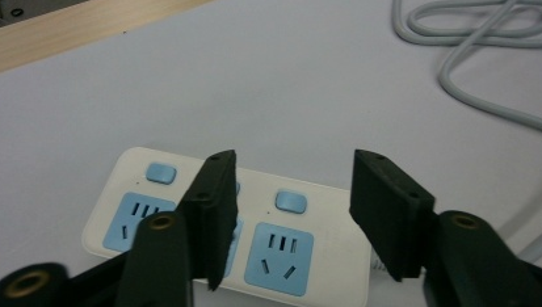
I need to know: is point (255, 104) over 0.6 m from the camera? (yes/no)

no

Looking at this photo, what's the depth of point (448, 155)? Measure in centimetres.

roughly 22.3 cm

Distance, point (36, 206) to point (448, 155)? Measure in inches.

roughly 12.2 in

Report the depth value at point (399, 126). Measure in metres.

roughly 0.234 m

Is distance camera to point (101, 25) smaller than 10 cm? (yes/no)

no

